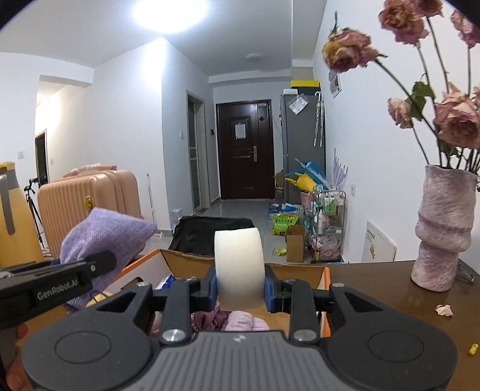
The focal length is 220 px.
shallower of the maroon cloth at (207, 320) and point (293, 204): the maroon cloth at (207, 320)
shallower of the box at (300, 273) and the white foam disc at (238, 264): the white foam disc
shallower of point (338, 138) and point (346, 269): point (346, 269)
